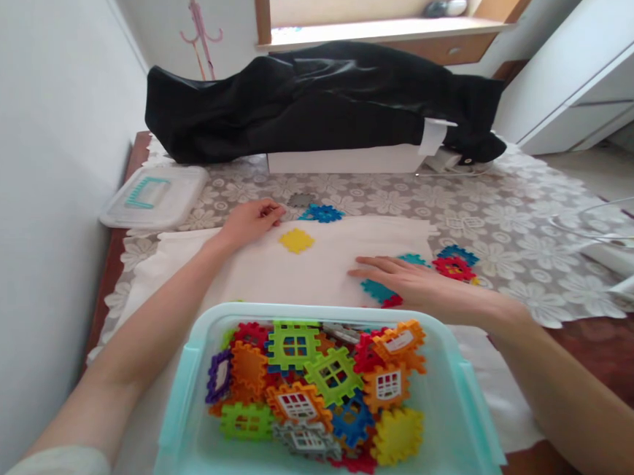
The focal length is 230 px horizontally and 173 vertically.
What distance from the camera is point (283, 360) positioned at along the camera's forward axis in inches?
8.74

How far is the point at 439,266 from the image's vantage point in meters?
0.425

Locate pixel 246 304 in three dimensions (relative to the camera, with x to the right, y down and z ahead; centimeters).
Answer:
(-6.9, 8.6, 21.3)

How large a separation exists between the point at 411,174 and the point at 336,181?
17.8 cm

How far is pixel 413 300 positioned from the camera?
0.977ft

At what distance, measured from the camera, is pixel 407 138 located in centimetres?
45.0

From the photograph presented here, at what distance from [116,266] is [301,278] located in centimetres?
32.8

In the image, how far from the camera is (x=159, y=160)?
550mm

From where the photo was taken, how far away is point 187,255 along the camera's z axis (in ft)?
1.165

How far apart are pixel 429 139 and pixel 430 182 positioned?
0.146 m

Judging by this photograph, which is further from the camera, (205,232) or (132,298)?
(205,232)

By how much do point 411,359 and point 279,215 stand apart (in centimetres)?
32.1

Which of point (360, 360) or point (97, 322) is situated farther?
point (97, 322)

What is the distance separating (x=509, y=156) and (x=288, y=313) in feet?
2.571

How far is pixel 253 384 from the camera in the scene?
223 mm

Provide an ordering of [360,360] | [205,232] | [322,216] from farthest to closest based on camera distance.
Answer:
[322,216], [205,232], [360,360]

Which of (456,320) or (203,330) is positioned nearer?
(203,330)

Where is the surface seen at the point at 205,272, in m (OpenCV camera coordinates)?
(-0.156, 0.065, 0.302)

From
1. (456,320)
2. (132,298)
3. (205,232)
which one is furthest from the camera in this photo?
(205,232)

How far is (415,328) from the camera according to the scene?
0.235 metres

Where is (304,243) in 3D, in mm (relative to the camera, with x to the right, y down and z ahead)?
(-24, 14, 416)

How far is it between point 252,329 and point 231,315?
0.075 metres

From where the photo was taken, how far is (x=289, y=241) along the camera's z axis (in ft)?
1.355
